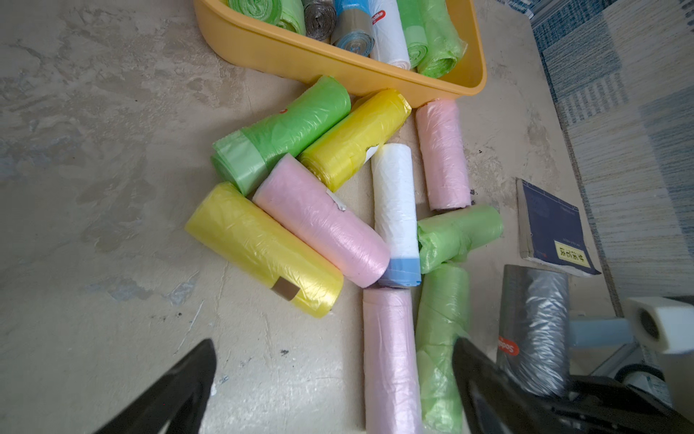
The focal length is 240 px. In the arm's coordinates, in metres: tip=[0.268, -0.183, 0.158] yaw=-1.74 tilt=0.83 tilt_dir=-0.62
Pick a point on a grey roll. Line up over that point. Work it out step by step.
Grey roll: pixel (533, 315)
Spot straight below the gripper: (269, 309)
Offset right in the image ≈ 0.195 m
Offset up in the image ≈ -0.003 m
Image right, in the arm's axes = (cos(yaw), sin(yaw)) = (cos(-1.74), sin(-1.74)) = (-0.168, -0.986)
Image up, in the arm's axes = (-sin(yaw), cos(yaw)) = (0.986, -0.168)
Move = offset right * image right + offset up * image up = 0.195 * (-0.168, -0.986) + (-0.003) * (0.986, -0.168) = (-0.036, -0.192) m
New position = tip + move = (0.268, -0.183) + (-0.036, -0.192) = (0.232, -0.375) m
Distance to move = sqrt((-0.036)^2 + (-0.192)^2) = 0.195 m
Lined up before moving (within 0.02 m)? 0.195 >= 0.02, so no
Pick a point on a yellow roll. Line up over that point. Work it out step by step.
Yellow roll: pixel (230, 225)
Spot straight below the gripper: (269, 309)
Offset right in the image ≈ -0.040 m
Offset up in the image ≈ 0.061 m
Image right, in the arm's axes = (cos(yaw), sin(yaw)) = (cos(-1.74), sin(-1.74)) = (-0.168, -0.986)
Image up, in the arm's axes = (-sin(yaw), cos(yaw)) = (0.986, -0.168)
Move = offset right * image right + offset up * image up = -0.040 * (-0.168, -0.986) + 0.061 * (0.986, -0.168) = (0.067, 0.029) m
New position = tip + move = (0.268, -0.183) + (0.067, 0.029) = (0.335, -0.154) m
Distance to move = sqrt(0.067^2 + 0.029^2) = 0.073 m
Lined up before moving (within 0.02 m)? 0.073 >= 0.02, so no
